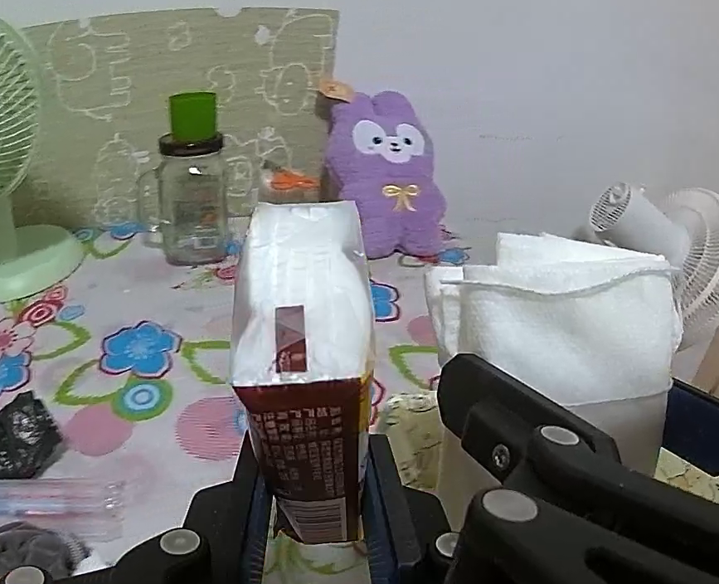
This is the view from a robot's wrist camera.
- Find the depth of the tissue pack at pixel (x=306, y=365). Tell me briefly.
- The camera is 7.7 cm from the tissue pack at pixel (x=306, y=365).
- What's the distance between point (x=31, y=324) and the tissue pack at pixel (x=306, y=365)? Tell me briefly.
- Roughly 47.2 cm in a straight line.
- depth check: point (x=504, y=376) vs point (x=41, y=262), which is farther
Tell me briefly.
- Point (x=41, y=262) is further away.
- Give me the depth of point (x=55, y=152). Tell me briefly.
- Roughly 56.7 cm from the viewpoint.
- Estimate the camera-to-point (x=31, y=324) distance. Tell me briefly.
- About 42.8 cm.
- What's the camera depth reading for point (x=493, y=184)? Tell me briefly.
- 77.8 cm.
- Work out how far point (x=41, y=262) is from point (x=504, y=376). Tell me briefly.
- Just about 54.8 cm.
